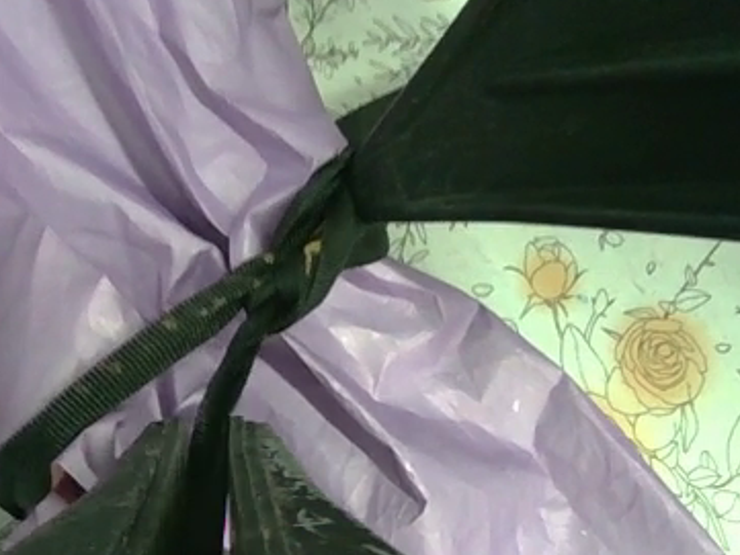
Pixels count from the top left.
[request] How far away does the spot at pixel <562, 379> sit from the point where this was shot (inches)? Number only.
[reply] 7.8
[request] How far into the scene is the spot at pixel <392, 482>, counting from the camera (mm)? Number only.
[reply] 179
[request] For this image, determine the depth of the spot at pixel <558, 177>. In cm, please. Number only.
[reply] 15.3
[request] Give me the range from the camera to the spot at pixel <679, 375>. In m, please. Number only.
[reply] 0.261
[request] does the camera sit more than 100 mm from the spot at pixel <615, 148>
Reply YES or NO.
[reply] YES.
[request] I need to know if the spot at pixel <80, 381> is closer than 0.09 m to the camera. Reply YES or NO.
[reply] NO.
